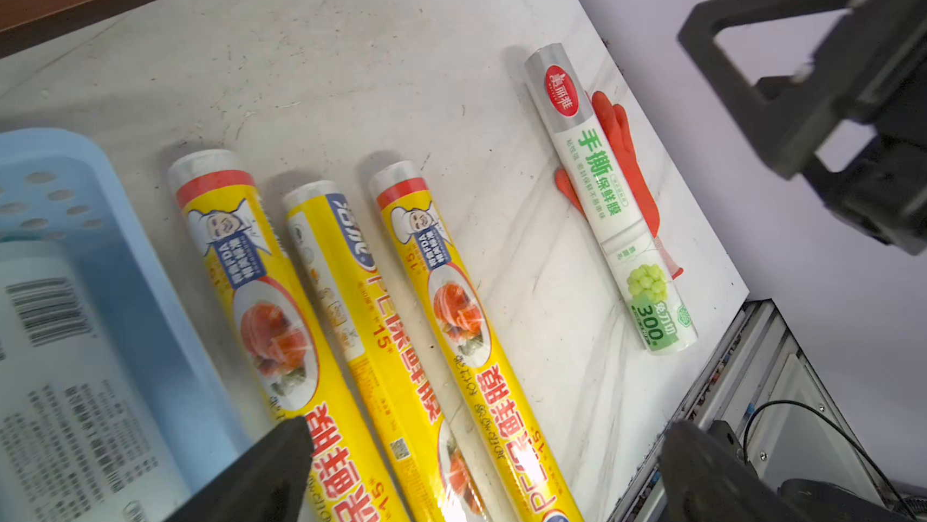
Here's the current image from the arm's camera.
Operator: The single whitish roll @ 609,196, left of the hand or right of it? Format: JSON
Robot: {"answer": "right"}
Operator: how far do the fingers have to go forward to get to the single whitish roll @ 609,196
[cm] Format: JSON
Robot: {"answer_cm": 26}
